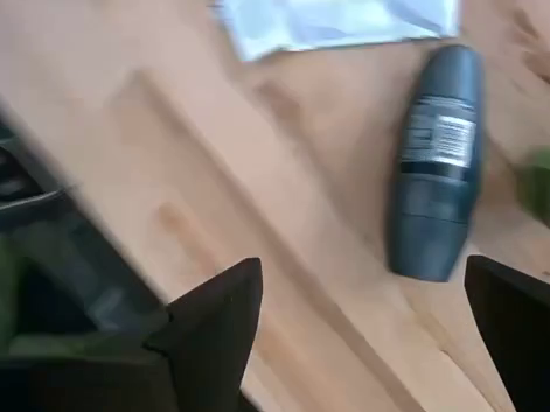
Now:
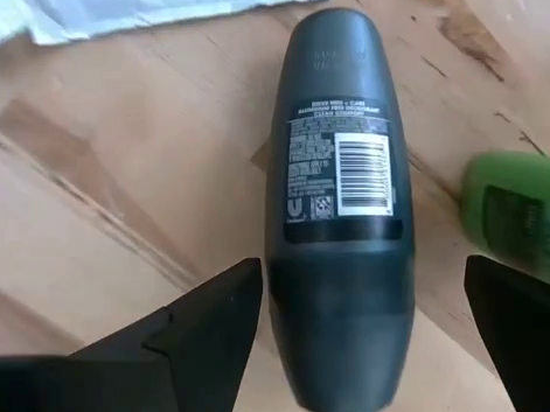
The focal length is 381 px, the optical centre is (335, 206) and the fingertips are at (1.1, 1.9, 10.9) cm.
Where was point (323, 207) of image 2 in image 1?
[426, 153]
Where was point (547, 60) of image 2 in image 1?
out of view
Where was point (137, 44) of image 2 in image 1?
[337, 55]
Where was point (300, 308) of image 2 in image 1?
[400, 205]
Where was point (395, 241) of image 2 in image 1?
[465, 182]
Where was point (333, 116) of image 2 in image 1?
[440, 106]
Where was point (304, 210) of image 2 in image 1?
[415, 154]
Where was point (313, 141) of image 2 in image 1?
[425, 118]
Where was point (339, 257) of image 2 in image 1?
[428, 182]
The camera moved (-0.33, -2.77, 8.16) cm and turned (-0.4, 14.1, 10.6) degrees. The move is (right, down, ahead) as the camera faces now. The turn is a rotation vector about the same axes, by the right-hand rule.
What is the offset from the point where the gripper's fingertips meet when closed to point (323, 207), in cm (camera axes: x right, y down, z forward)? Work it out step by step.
In image 1: (426, 153)
Lens distortion: small
With the camera's turn undone = (426, 153) rotated by (0.4, -14.1, -10.6) degrees = (320, 145)
Shift in y = 145 - 207 = -62 px
Pixels from centre = 145 - 206 = -61 px
Depth = (focal length * move down - pixels from centre * move ahead) / shift = (381 * (-2.77) - (-61) * 8.16) / (-62) = (-1055.37 - (-497.76)) / (-62) = -557.61 / (-62) = 9.0 cm
Right of the camera = (x - centre x) * depth / focal length = (323 - 335) * 9.0 / 381 = -0.3 cm
Down from the camera = (y - centre y) * depth / focal length = (207 - 206) * 9.0 / 381 = 0.0 cm
Offset = (right, down, depth) - fingertips = (-0.3, 0.0, 9.0) - (1.1, 1.9, 10.9) = (-1.4, -1.9, -1.9) cm
Is that point where the fingertips would close? no
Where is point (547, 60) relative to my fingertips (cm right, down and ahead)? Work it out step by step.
In image 1: out of view, so can't triangulate
Depth by eye ≈ 13.8 cm
Right of the camera = (x - centre x) * depth / focal length = (547 - 335) * 13.8 / 381 = 7.7 cm
Down from the camera = (y - centre y) * depth / focal length = (60 - 206) * 13.8 / 381 = -5.3 cm
Offset = (right, down, depth) - fingertips = (7.7, -5.3, 13.8) - (1.1, 1.9, 10.9) = (6.6, -7.2, 2.9) cm
Is that point where the fingertips would close? no
